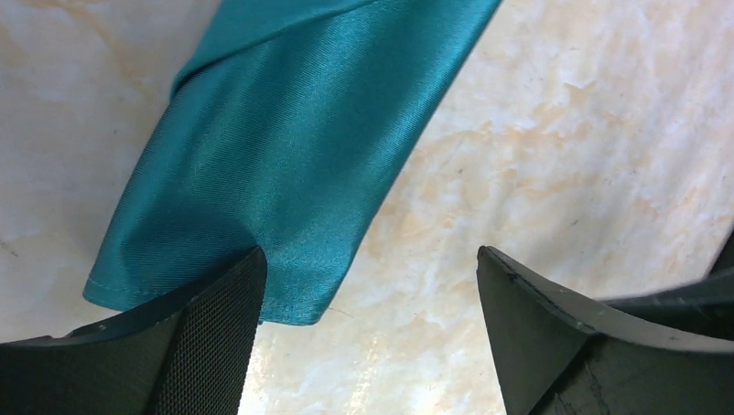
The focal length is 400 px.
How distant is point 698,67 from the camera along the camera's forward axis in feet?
0.893

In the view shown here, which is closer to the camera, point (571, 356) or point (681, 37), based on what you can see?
point (571, 356)

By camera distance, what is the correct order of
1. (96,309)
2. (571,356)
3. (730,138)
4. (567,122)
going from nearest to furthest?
(571,356), (96,309), (567,122), (730,138)

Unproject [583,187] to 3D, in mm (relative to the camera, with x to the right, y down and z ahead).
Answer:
(143, -13, 257)

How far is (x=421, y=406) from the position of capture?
261mm

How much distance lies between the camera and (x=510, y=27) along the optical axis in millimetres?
180

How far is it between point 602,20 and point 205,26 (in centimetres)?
20.1

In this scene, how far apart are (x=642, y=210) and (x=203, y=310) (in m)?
0.339

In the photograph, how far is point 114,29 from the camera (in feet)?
0.368

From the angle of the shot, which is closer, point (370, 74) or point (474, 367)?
point (370, 74)

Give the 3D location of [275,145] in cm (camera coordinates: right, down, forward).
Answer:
(-3.1, -2.1, 13.6)

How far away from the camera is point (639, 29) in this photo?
0.225 metres

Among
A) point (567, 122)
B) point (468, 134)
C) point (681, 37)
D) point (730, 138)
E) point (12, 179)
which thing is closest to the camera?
point (12, 179)

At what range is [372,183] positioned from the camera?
6.38 inches

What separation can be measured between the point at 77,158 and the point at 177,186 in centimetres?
3.0

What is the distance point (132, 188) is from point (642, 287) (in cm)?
42.4

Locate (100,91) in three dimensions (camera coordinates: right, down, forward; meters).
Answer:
(-0.079, -0.034, 0.116)

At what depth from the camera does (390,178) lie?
0.548 ft

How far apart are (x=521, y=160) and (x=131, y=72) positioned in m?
0.186

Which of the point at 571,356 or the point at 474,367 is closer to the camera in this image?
the point at 571,356

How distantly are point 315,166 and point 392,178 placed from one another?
0.037 meters

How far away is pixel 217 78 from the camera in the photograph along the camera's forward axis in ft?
0.392

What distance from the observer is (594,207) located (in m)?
0.273
